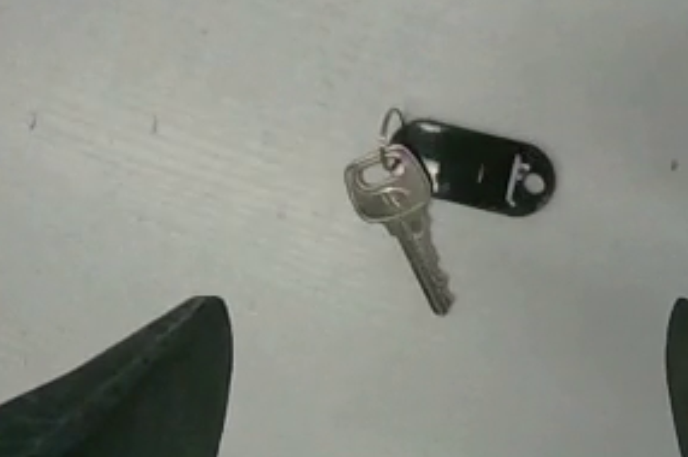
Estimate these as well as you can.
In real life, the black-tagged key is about 4.0 cm long.
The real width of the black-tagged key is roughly 2.1 cm.
